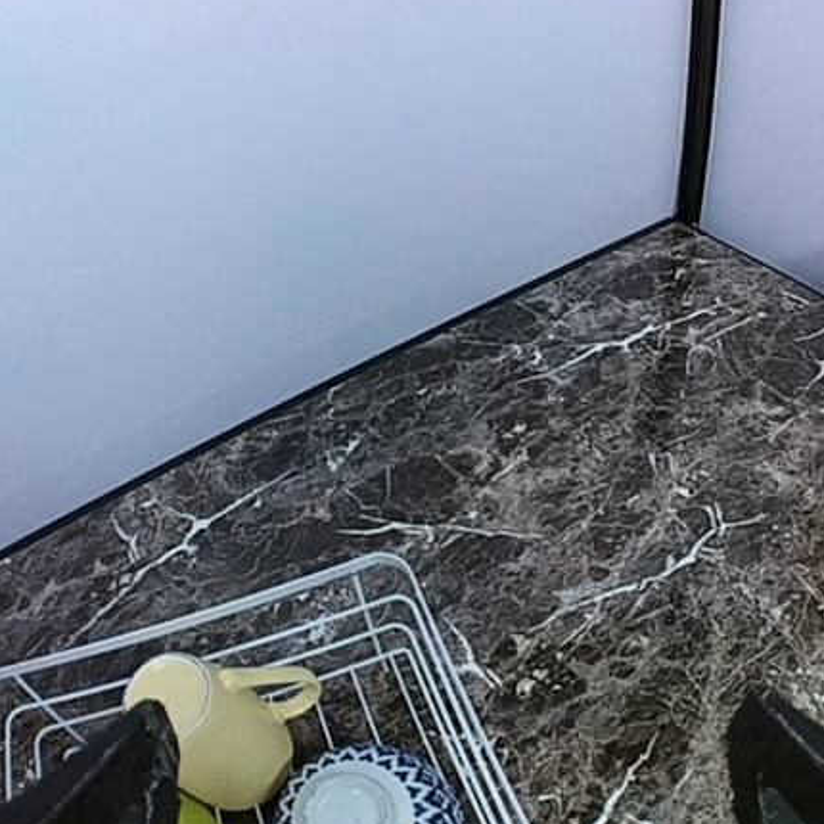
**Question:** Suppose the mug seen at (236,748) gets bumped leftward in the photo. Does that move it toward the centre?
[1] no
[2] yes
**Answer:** 1

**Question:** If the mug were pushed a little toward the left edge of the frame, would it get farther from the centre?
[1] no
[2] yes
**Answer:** 2

